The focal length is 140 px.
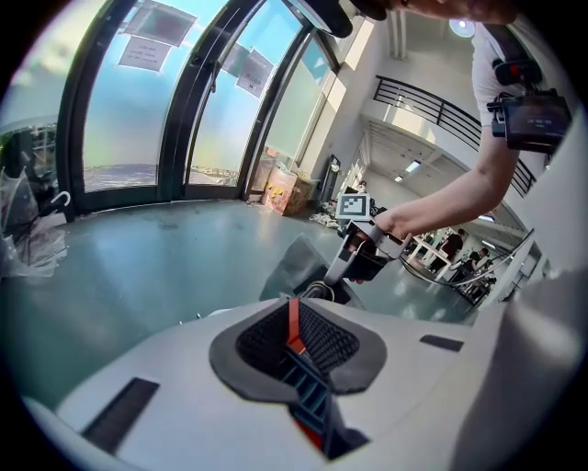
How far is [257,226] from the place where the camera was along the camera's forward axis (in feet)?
3.916

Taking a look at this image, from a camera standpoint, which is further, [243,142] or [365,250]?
[243,142]

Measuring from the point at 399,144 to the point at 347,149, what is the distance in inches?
69.83

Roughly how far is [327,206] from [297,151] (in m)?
1.114

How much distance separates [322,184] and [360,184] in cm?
396.9

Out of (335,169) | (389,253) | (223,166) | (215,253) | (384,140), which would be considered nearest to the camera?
(389,253)

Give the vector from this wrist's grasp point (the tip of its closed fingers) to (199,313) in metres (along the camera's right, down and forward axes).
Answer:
(-0.364, 0.252, 0.322)

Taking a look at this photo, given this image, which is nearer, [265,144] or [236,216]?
[236,216]

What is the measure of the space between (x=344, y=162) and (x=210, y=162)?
2989mm

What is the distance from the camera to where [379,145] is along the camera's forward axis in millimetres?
3552

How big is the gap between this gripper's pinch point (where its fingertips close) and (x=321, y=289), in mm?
147

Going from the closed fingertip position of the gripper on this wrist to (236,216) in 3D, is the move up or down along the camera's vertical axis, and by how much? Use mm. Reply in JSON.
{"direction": "up", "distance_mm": 209}

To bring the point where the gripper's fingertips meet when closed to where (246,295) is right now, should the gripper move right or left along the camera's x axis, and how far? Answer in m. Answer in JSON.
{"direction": "left", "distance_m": 0.220}

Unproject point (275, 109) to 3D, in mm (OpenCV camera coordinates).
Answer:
(-183, -1304, 1167)

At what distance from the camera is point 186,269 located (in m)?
0.559

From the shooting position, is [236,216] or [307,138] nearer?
[236,216]

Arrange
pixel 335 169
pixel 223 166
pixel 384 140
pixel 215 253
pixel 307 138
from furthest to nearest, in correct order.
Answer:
1. pixel 384 140
2. pixel 335 169
3. pixel 307 138
4. pixel 223 166
5. pixel 215 253

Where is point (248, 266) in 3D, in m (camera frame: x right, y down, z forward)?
(-0.250, 0.185, 0.759)

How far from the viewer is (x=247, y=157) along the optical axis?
1.339m

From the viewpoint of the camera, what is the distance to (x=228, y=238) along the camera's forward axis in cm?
89.3

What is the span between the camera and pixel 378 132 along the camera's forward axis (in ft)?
9.494

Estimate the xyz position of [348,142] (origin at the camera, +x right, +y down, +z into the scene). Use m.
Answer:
(1.204, -1.973, 2.548)

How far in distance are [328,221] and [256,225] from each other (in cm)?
120.7

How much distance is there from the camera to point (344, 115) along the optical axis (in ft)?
5.909

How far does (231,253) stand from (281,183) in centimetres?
107.3

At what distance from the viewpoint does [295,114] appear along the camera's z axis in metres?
1.502

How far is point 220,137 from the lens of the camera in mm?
1005
